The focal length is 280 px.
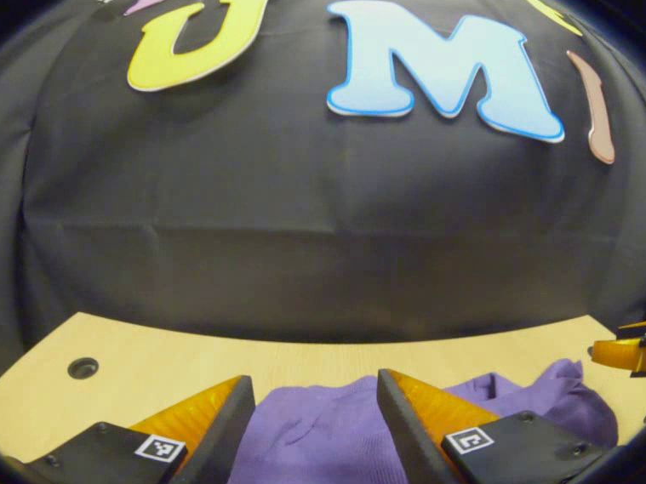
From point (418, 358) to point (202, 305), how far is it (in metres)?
0.36

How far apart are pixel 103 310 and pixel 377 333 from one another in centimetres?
62.0

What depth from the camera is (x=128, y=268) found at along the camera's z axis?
430mm

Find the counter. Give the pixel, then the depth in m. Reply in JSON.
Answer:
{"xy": [156, 365], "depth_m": 0.284}

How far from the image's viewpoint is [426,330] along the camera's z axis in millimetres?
401

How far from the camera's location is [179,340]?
0.35 meters

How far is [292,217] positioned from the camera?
14.80 inches

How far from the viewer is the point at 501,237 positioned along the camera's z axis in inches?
13.73

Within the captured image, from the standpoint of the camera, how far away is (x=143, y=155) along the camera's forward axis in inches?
15.23

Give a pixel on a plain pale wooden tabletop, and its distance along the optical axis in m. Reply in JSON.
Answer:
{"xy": [309, 361], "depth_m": 0.326}

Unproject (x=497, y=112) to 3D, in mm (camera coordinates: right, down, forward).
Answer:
(262, -221, 300)

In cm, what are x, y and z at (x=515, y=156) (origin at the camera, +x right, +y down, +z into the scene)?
(28.9, -14.9, 31.4)

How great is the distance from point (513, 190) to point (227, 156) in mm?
432

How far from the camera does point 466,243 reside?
0.36 meters

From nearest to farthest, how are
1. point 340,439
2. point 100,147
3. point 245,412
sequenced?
point 245,412
point 340,439
point 100,147

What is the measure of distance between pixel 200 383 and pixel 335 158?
1.232 feet

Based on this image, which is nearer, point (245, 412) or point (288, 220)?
point (245, 412)

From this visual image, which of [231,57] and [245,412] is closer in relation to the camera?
[245,412]

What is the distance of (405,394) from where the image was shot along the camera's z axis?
0.353 feet
